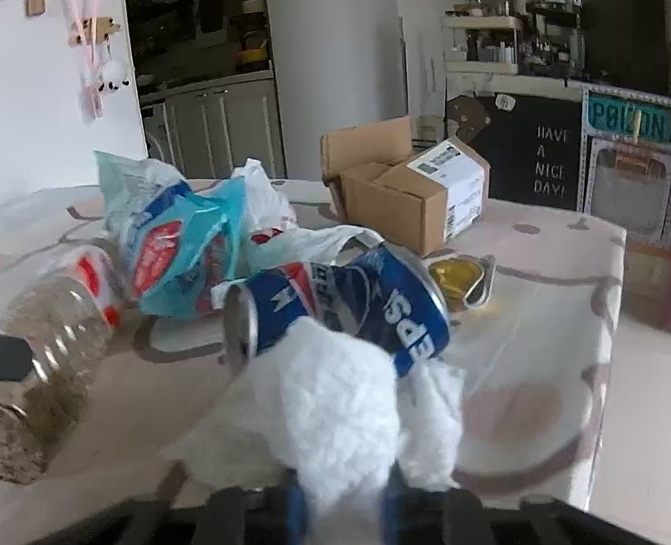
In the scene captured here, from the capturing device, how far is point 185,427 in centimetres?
20.2

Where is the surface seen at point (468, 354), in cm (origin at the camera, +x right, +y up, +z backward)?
(6.8, -4.1, -23.2)

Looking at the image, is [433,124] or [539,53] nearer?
[539,53]

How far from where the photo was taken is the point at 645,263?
158.6 centimetres

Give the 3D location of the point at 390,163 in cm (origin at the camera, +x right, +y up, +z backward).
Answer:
(4.7, 9.7, -40.8)

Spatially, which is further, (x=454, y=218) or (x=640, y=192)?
(x=640, y=192)

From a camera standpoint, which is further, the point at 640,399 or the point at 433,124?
the point at 433,124

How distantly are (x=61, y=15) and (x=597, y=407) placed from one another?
53.81 inches

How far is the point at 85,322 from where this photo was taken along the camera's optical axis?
0.23m

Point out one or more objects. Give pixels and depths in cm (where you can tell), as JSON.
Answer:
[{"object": "white tissue", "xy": [338, 406]}, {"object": "cardboard box", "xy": [407, 183], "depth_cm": 33.5}, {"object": "dented blue can", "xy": [338, 304], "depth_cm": 23.0}]

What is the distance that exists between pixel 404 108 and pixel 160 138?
5.084ft

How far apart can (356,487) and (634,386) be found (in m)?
1.46

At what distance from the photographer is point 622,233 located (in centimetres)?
36.7

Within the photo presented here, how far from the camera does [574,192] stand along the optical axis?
1.72 metres

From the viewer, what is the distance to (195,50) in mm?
2980

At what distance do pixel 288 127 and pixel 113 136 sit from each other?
1.22 m

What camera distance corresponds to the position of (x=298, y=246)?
0.896 feet

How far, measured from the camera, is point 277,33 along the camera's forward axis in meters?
2.10
